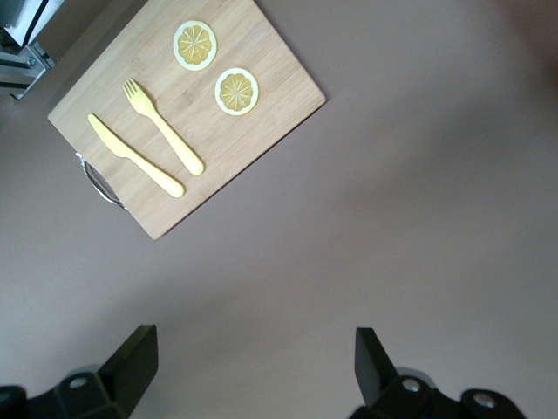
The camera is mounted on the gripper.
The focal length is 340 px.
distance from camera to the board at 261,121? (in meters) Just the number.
0.454
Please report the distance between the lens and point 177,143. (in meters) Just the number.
0.473
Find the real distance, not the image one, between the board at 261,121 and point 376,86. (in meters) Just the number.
0.155
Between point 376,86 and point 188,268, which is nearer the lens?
point 376,86
